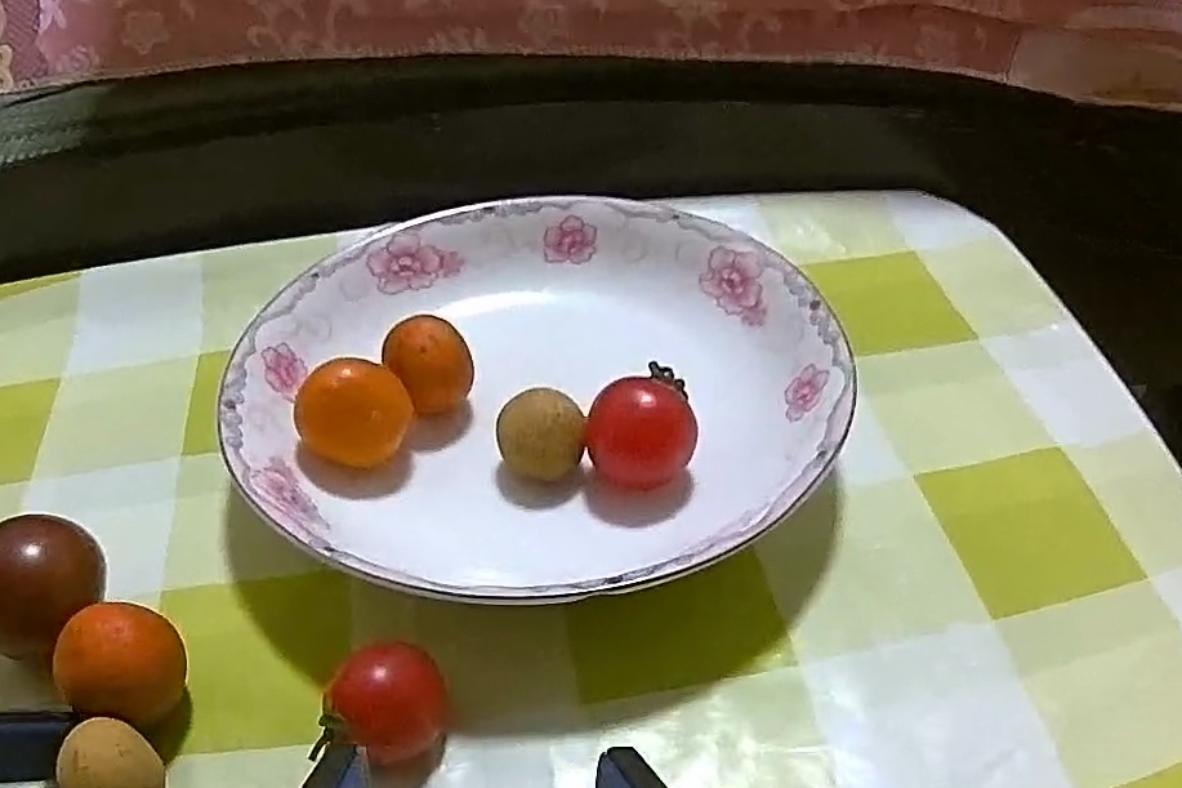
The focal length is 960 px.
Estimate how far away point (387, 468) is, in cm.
27.6
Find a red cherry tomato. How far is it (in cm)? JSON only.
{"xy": [388, 699], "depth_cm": 20.6}
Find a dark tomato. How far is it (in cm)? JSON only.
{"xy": [30, 583], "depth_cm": 22.1}
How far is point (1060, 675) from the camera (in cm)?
20.8
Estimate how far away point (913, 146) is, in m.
0.347
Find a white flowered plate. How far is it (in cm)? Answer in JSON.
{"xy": [820, 453], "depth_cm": 22.7}
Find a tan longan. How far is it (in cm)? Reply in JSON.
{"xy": [111, 769], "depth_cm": 19.6}
